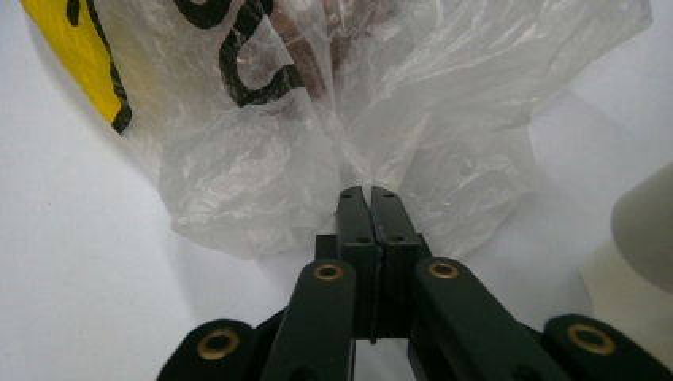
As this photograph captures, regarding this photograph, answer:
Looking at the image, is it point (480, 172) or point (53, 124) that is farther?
point (53, 124)

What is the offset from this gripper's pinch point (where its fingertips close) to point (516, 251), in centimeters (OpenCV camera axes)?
(5.1, 1.4, 0.1)

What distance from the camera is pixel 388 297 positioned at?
76 mm

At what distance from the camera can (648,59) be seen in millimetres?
142

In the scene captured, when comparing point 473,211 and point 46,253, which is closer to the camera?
point 473,211

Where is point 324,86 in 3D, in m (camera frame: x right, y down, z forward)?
(-0.004, -0.040, 0.132)

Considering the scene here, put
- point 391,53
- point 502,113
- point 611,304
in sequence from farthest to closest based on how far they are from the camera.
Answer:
point 391,53
point 502,113
point 611,304

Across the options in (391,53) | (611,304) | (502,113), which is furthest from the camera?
(391,53)

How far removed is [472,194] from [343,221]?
0.142 ft

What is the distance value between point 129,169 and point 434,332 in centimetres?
13.4

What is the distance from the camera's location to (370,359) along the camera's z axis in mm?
100

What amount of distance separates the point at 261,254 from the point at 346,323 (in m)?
0.051

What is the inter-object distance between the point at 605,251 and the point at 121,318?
15.6 centimetres

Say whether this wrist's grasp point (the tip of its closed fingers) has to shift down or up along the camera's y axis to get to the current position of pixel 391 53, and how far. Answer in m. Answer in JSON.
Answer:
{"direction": "up", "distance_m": 0.065}

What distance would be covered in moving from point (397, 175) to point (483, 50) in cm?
7.4

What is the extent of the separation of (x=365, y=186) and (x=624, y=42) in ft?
0.422

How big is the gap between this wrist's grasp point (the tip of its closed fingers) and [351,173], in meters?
0.013

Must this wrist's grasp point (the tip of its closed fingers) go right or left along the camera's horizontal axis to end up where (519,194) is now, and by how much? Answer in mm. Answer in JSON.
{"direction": "right", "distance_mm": 49}

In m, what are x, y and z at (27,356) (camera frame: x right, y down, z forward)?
(-0.099, 0.053, 0.111)

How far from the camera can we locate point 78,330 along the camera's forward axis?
0.113 m

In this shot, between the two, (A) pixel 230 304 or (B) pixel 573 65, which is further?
(B) pixel 573 65

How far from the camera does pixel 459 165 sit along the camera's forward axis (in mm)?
111

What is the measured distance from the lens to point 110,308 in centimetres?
11.5

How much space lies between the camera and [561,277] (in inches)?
4.28

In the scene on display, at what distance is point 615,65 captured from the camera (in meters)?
0.141

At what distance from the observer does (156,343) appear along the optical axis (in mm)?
109

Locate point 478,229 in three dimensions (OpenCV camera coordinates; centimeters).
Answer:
(4.0, 1.1, 9.7)
